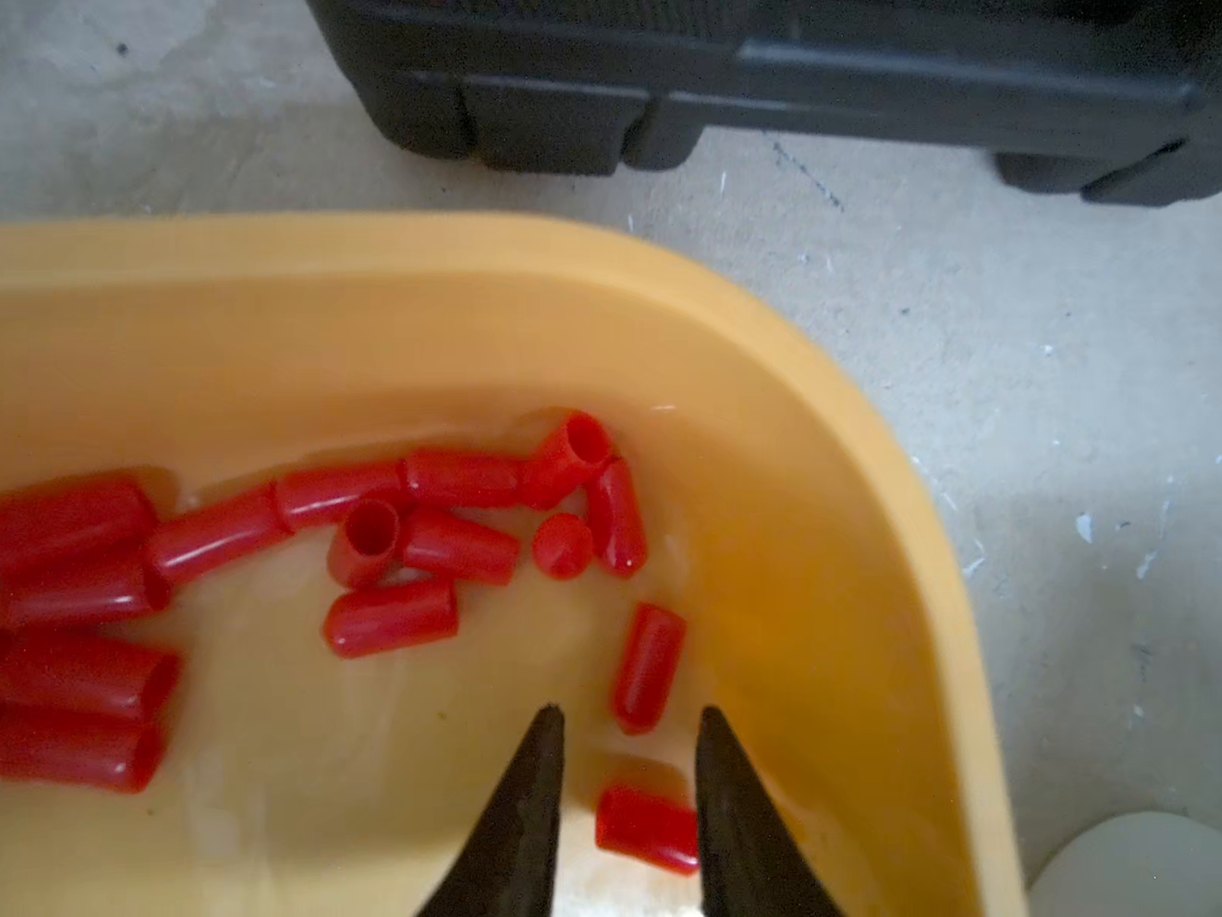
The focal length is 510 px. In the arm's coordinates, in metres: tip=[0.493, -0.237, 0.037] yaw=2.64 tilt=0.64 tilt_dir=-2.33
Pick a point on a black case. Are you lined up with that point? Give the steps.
Black case: pixel (1125, 100)
Going straight down, the gripper lands at: (627, 724)
Offset right in the image ≈ 0.098 m
Offset up in the image ≈ 0.117 m
Image right, in the arm's axes = (cos(yaw), sin(yaw)) = (cos(2.64), sin(2.64)) = (-0.877, 0.481)
Image up, in the arm's axes = (-sin(yaw), cos(yaw)) = (-0.481, -0.877)
Move = offset right * image right + offset up * image up = 0.098 * (-0.877, 0.481) + 0.117 * (-0.481, -0.877) = (-0.142, -0.055) m
Target = tip + move = (0.493, -0.237) + (-0.142, -0.055) = (0.351, -0.292) m
Length of the move = sqrt((-0.142)^2 + (-0.055)^2) = 0.152 m
Lined up (within 0.02 m)? 0.152 >= 0.02, so no
